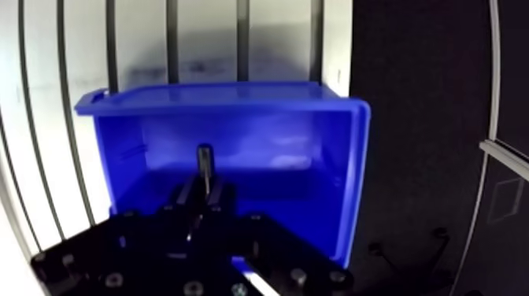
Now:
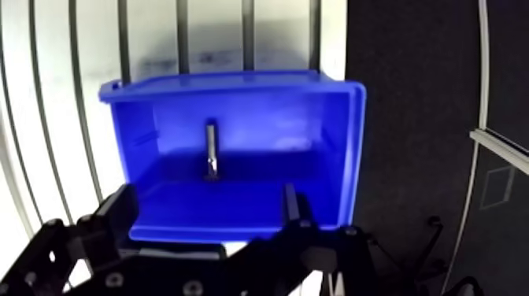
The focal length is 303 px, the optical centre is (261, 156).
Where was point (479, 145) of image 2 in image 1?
[489, 156]
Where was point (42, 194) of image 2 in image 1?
[33, 203]
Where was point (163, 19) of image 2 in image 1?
[152, 24]
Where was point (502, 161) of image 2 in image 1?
[511, 173]
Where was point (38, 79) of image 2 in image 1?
[27, 86]
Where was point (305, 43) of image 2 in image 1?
[306, 51]
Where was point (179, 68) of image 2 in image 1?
[169, 76]
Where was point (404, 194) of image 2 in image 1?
[411, 205]
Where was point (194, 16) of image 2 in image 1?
[186, 24]
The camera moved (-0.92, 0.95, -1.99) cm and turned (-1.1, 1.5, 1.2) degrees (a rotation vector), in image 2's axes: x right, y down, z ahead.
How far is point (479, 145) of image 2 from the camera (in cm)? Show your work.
Match in image 1: (489, 156)
Lens distortion: too large to triangulate
Estimated depth ≈ 125.4 cm
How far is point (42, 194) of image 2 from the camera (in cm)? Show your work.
Match in image 1: (33, 203)
Lens distortion: too large to triangulate
Estimated depth ≈ 26.4 cm
